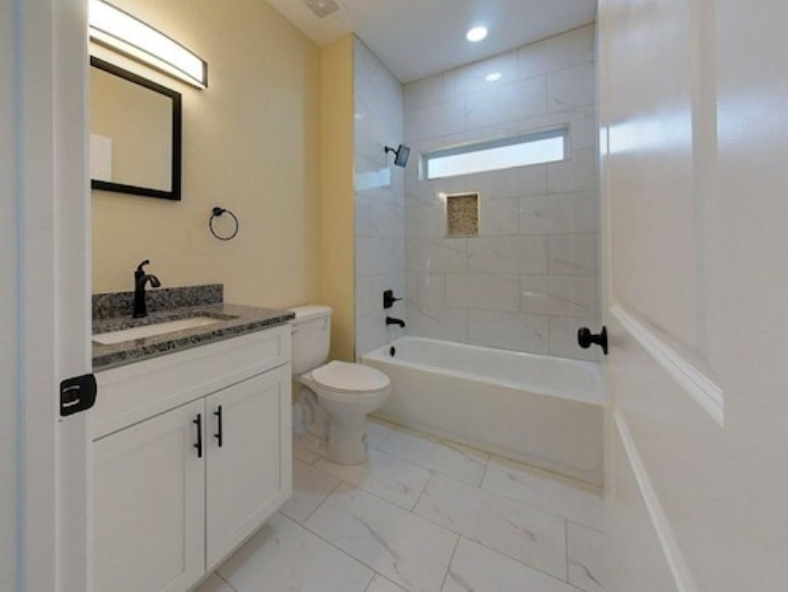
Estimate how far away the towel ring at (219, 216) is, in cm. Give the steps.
Edges: (224, 207), (224, 241)
True size ≈ 16.7 cm
Size in pixels = 241 − 207 = 34 px
Focal length ≈ 340 px
Depth = focal length × true size / size in pixels = 340 × 16.7 / 34 = 167.0 cm
